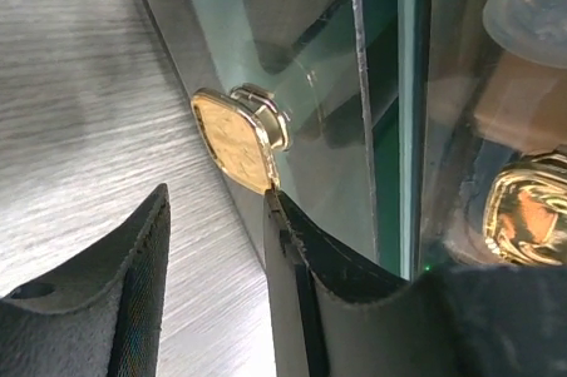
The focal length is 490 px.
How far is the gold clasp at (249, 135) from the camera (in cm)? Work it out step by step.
Actual size ≈ 3.1 cm
Endpoints: (229, 93), (274, 187)
Apparent size = √((274 - 229)² + (187 - 93)²) = 104 px
Depth = focal length × actual size / apparent size = 490 × 3.1 / 104 = 14.6 cm
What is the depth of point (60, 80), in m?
0.14
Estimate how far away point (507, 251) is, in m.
0.12
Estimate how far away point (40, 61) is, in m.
0.14
